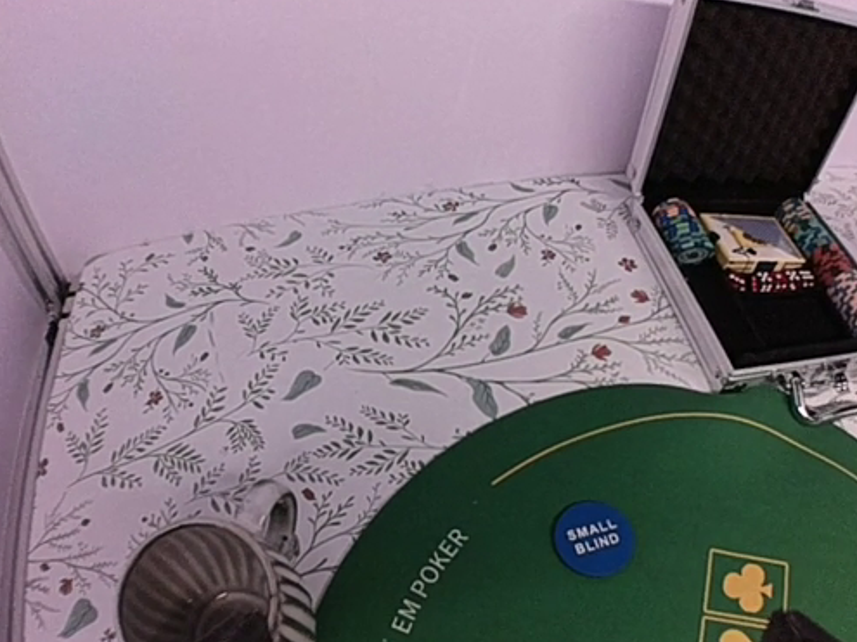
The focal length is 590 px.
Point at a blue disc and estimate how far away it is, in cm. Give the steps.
Pixel: (596, 539)
Edges: (554, 539), (634, 539)
Size in the image = 634 − 554 = 80 px
True size ≈ 4.9 cm
Distance from the camera = focal length × true size ÷ size in the image = 590 × 4.9 ÷ 80 = 36.1 cm
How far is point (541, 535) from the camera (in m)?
0.34
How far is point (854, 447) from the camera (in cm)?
39.8
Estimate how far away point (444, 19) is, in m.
0.42
